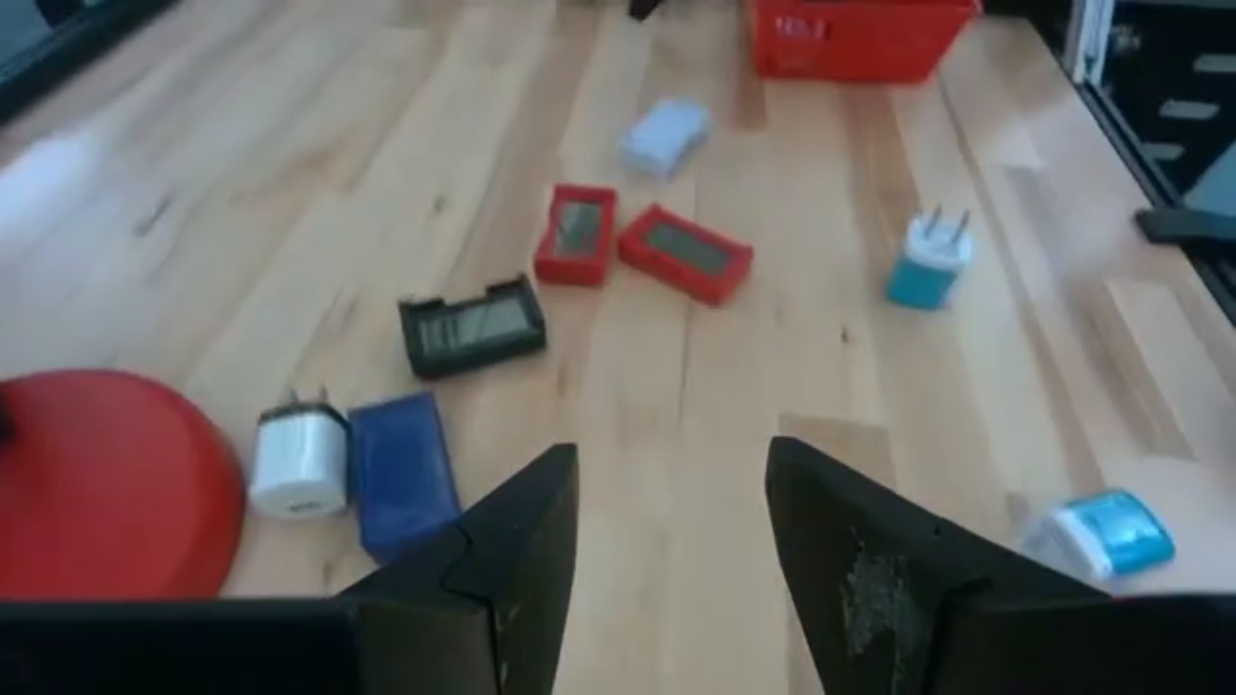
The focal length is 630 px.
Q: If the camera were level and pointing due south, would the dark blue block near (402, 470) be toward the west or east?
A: east
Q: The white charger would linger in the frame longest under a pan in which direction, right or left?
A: left
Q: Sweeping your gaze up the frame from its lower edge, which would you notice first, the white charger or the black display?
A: the white charger
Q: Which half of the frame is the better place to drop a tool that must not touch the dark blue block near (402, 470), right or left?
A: right
